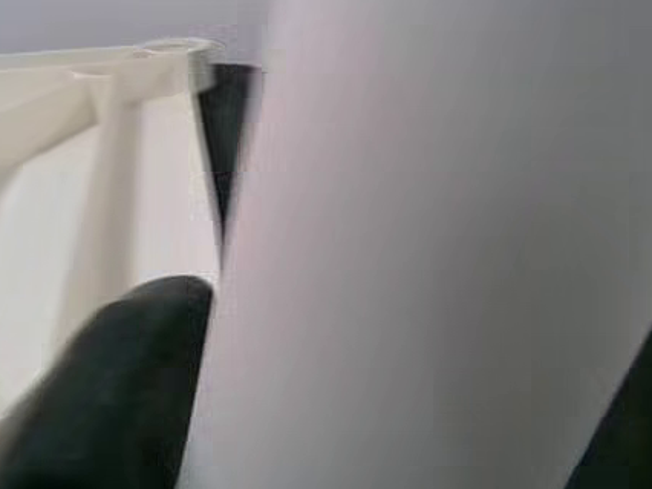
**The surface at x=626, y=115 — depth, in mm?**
49 mm

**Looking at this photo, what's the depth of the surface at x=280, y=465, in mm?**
58 mm

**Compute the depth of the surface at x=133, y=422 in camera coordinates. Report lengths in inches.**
2.3 in

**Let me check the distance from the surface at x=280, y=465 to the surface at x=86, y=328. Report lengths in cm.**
2.8 cm

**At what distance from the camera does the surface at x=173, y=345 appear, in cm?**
6.8 cm

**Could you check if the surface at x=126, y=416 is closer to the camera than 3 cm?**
No

